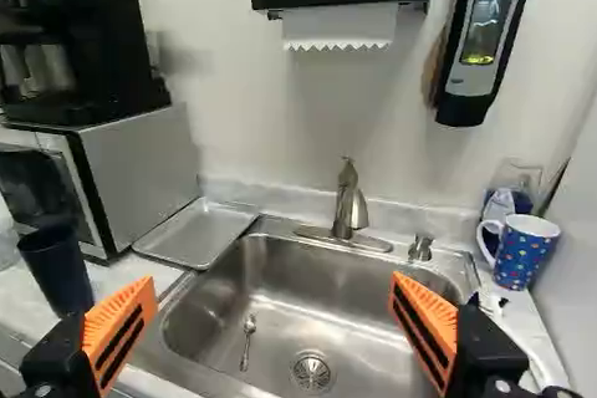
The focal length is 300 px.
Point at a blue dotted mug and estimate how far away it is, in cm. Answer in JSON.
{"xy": [526, 253], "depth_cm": 56.1}
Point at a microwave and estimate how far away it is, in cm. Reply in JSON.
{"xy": [144, 178], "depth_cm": 74.4}
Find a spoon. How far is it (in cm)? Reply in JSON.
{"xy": [248, 341], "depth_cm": 75.1}
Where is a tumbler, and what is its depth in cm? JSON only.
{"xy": [57, 271], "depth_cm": 50.5}
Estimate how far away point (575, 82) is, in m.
0.55
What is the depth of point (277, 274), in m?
0.82
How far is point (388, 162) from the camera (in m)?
0.74
